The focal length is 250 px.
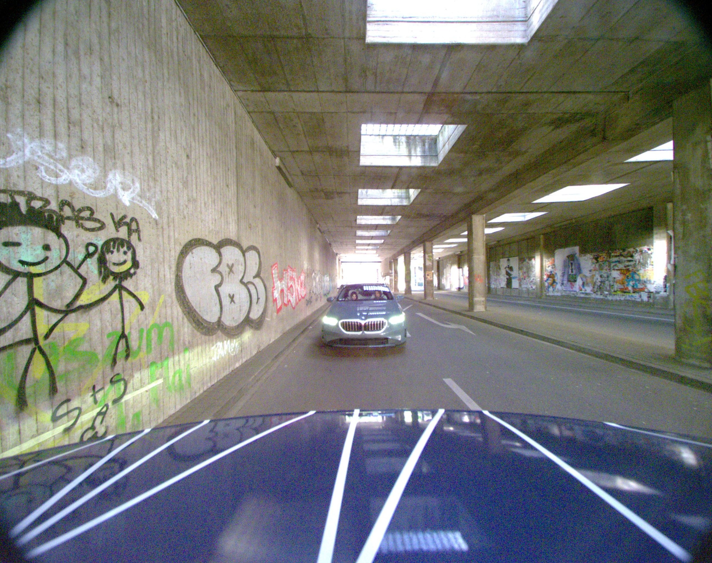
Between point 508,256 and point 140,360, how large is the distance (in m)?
24.8

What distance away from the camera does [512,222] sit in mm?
14902

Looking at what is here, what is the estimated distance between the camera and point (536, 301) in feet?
54.6

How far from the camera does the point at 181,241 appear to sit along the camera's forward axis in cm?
312

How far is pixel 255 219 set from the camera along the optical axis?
5.42 m

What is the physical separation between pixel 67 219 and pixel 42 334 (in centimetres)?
84

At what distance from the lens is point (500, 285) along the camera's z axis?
2317cm

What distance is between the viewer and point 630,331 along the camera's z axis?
7.25 meters

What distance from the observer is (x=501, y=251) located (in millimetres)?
22857

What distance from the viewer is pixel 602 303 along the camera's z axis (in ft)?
44.4

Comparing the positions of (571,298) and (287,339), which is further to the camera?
(571,298)

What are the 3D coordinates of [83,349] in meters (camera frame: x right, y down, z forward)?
(-2.14, 0.51, 1.96)

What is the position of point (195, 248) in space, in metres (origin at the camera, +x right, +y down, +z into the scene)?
(-2.17, -0.48, 3.35)

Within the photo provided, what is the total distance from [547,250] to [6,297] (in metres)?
22.1

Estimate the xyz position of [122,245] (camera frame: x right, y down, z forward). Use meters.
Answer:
(-2.18, -0.36, 2.32)

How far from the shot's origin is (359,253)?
30.0m

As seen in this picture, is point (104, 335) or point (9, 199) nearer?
point (9, 199)

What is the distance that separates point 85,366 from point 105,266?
813 mm

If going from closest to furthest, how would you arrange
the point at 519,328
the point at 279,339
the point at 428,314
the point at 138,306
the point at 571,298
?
the point at 138,306 → the point at 279,339 → the point at 519,328 → the point at 428,314 → the point at 571,298

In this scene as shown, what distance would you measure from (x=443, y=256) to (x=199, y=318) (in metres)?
36.8

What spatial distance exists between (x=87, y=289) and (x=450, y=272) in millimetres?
36357

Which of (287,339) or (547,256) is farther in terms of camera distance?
(547,256)

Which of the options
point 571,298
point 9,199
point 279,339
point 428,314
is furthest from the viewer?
point 571,298
